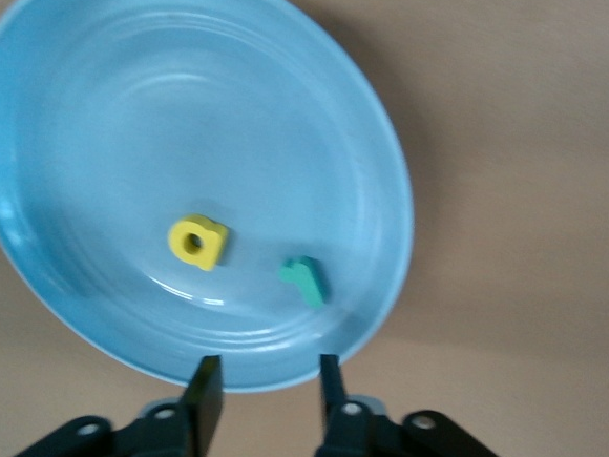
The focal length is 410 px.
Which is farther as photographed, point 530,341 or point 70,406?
point 70,406

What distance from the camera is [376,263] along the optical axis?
18.0 cm

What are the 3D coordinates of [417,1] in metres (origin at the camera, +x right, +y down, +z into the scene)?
(0.040, -0.080, 0.143)

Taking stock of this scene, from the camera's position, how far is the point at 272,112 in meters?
0.167

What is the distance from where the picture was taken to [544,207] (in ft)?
0.552

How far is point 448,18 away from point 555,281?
0.121m

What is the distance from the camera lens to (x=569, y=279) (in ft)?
0.593

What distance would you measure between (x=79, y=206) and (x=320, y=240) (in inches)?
4.84

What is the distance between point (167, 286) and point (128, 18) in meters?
0.130

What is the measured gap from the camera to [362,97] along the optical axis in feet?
0.462

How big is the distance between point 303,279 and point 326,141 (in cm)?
6.7

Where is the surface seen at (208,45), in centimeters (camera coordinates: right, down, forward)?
(-3.8, -7.2, 15.7)

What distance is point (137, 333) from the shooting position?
226mm

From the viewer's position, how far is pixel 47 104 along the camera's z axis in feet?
0.571

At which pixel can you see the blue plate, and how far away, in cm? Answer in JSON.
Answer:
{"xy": [83, 94], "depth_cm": 17.3}

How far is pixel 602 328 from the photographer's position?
0.189 meters

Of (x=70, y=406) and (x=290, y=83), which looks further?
(x=70, y=406)
